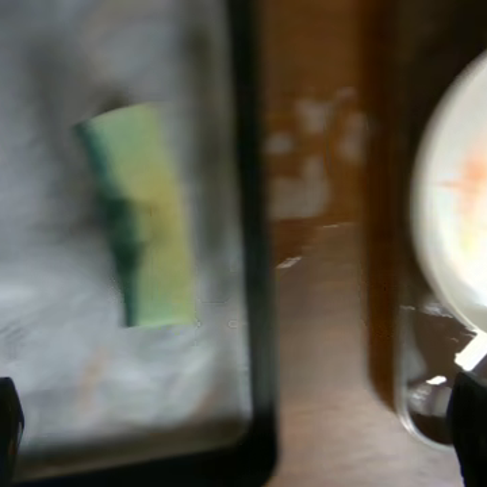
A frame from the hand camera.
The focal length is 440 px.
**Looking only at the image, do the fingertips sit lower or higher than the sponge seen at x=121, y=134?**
lower

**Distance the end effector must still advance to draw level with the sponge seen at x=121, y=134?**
103 millimetres

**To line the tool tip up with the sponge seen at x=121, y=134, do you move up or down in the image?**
up

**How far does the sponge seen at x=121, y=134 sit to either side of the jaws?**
left by 45 millimetres

